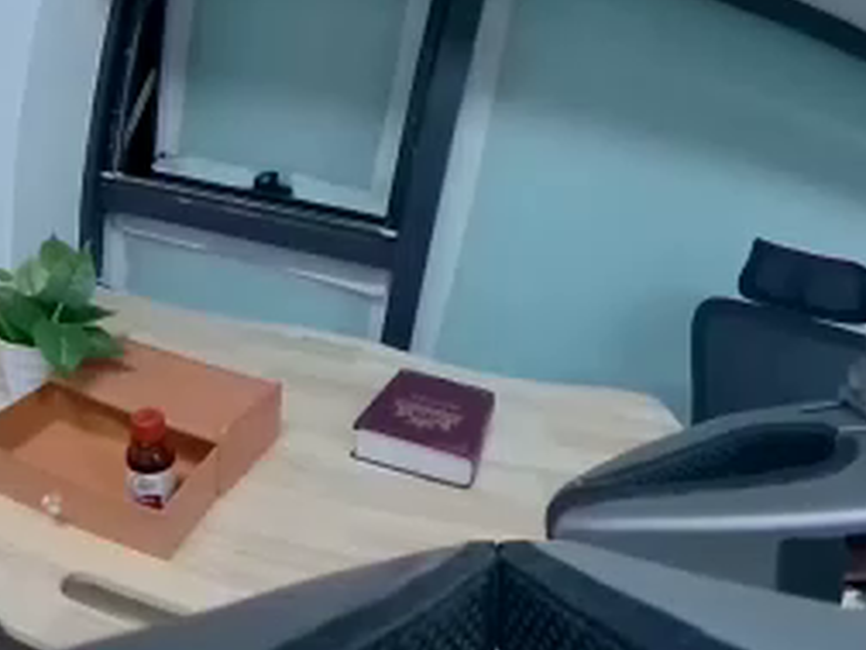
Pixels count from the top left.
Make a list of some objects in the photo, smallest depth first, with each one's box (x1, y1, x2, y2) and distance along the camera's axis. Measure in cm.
- brown bottle: [127, 409, 175, 509], 41.7 cm
- dark red book: [354, 371, 495, 488], 66.8 cm

